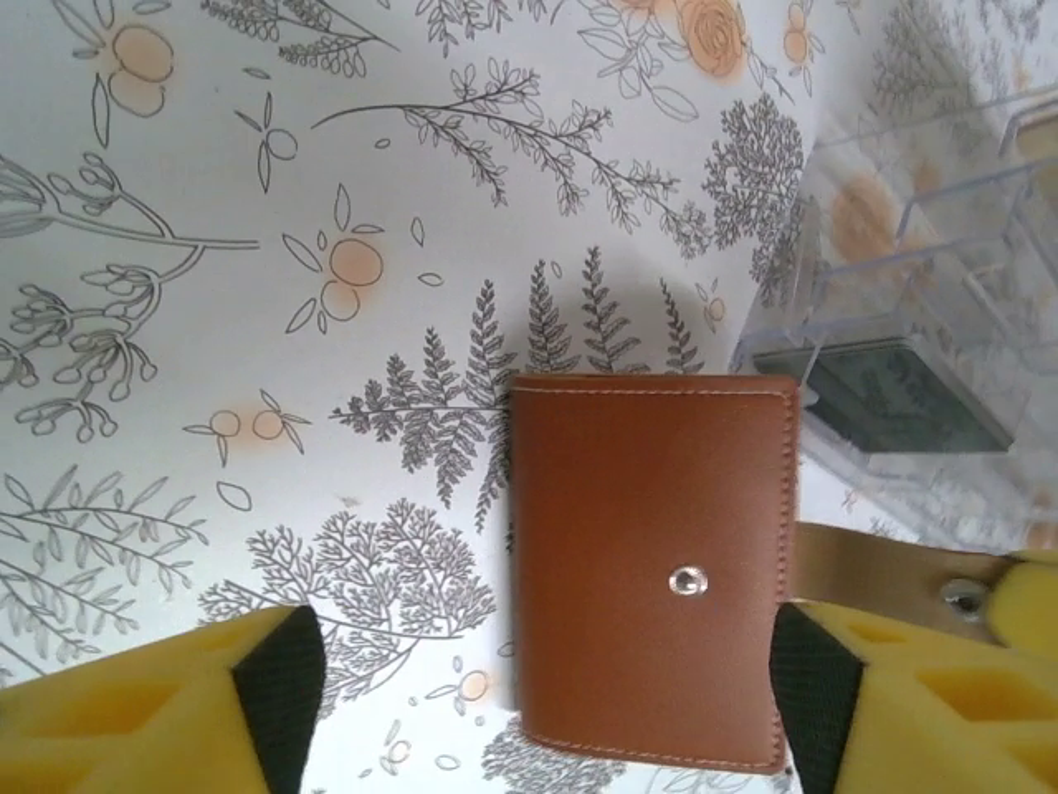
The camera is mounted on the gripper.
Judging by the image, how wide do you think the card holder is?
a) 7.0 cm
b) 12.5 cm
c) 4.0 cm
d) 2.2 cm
a) 7.0 cm
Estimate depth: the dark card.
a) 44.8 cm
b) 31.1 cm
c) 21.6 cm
c) 21.6 cm
